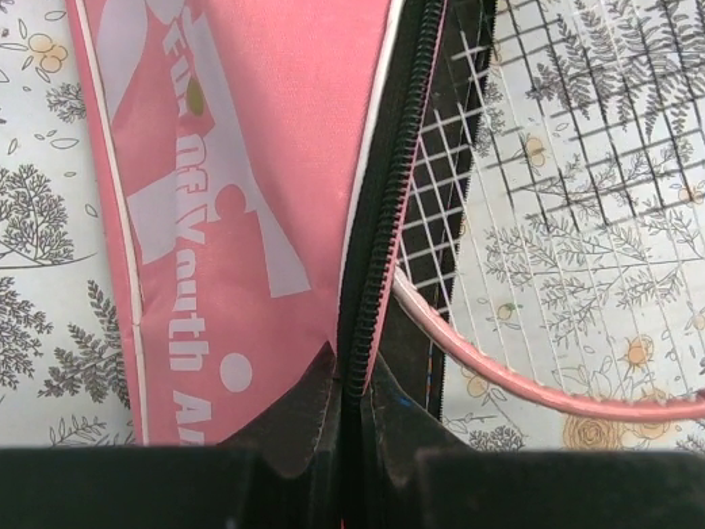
**Say the depth of the point at (604,89). Report lengths in inches.**
~12.2 inches.

**What's the camera's distance to the point at (587,263)? Report lengths in inches.**
~11.8 inches.

**Work out how far the point at (592,303) is from the camera's viewpoint. Report lengths in inches.**
~11.7 inches.

**is the point at (329,380) behind the point at (675,459) depth-wise**
Yes.

**So how far is the point at (49,246) from the point at (283,324)? Report lengths in inches.**
~5.7 inches.

**From this vantage point, how far off is the point at (49,246)? Report lengths in inches.**
~9.2 inches.

**Is the point at (283,324) less than 3.4 inches from the camera?**
No.

